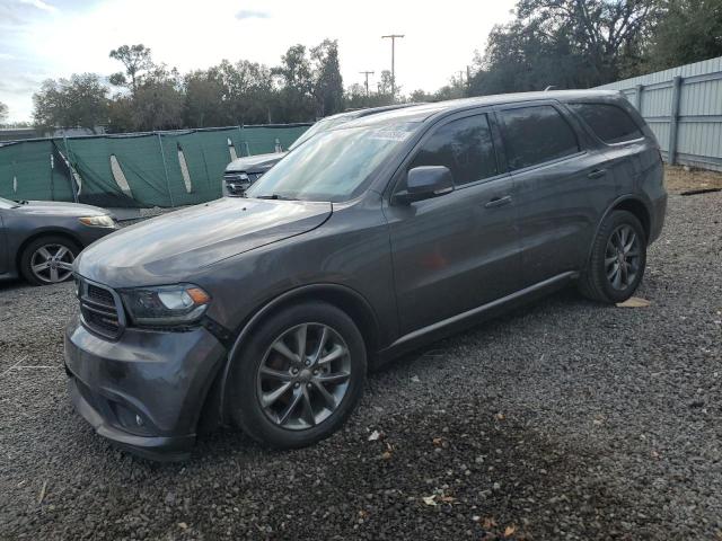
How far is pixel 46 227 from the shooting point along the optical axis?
23.5 feet

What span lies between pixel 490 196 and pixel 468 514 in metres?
2.12

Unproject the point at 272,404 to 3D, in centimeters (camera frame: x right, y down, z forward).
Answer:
(-46, 70, 303)

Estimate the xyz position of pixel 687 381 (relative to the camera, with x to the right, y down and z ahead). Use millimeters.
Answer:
(1992, 678, 3543)

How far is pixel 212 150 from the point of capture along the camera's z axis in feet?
48.7

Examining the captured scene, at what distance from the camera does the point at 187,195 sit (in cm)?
1470

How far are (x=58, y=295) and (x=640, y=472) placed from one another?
6291mm

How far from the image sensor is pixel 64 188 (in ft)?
42.5

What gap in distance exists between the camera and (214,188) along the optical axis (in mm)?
14836

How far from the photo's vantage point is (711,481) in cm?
262

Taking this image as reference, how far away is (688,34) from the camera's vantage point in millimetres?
25641

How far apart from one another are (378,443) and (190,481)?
992 mm

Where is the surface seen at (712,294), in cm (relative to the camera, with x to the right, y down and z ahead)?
(304, 21, 502)

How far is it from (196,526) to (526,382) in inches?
84.5

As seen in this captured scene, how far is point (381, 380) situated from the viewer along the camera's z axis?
390 cm

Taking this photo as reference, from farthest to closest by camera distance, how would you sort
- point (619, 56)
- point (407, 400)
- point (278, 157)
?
point (619, 56) → point (278, 157) → point (407, 400)

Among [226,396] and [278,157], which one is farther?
[278,157]

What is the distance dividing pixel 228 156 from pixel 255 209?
1202 centimetres

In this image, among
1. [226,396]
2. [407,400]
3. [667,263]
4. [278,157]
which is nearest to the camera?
[226,396]

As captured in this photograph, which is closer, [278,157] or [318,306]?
[318,306]

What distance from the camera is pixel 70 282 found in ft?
24.4

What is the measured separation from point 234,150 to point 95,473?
1288 centimetres

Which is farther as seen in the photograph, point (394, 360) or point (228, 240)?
point (394, 360)
